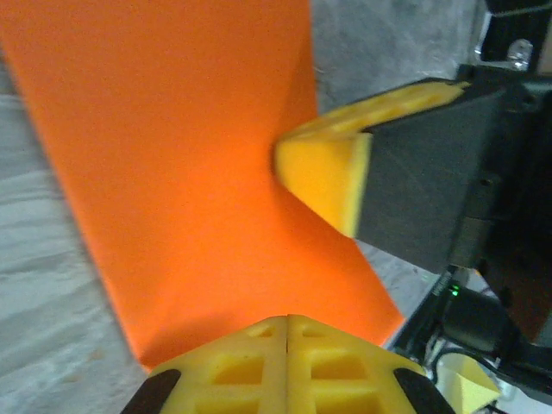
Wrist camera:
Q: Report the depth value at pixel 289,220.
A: approx. 14.5cm
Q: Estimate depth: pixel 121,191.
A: approx. 8.9cm
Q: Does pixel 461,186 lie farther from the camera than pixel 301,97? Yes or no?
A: no
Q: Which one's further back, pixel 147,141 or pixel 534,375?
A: pixel 534,375
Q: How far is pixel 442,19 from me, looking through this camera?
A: approx. 20.9cm
